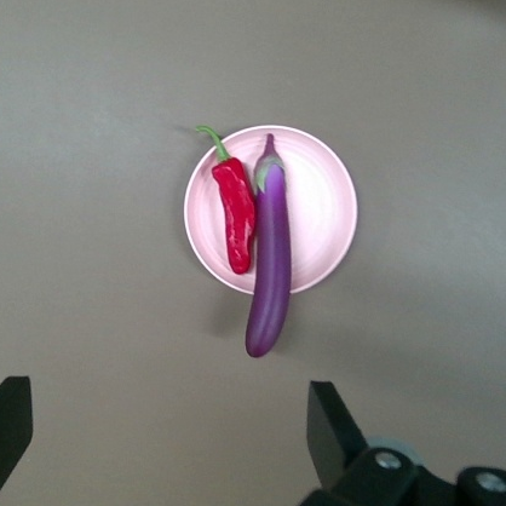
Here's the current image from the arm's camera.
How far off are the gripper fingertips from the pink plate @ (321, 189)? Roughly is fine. 43 centimetres.
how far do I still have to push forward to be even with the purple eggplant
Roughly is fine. 36 centimetres.
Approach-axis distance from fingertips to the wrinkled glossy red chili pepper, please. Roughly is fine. 37 centimetres.
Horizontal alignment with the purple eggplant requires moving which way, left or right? Right.
